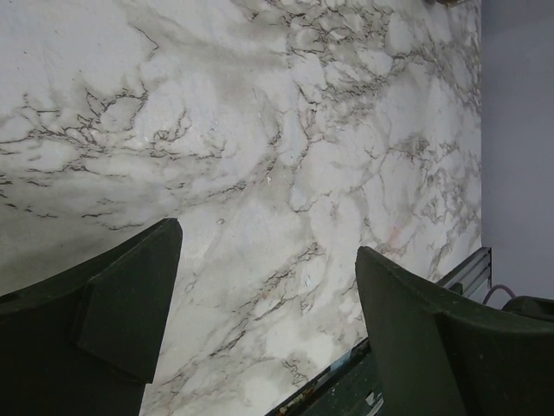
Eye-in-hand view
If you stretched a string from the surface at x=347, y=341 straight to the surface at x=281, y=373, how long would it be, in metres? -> 0.095 metres
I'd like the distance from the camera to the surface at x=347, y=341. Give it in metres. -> 0.332 metres
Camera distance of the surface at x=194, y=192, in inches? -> 7.9 inches
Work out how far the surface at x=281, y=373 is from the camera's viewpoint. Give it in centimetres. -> 26.3 centimetres
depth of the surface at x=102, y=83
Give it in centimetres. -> 16.1 centimetres
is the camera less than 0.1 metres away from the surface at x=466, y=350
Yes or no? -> yes
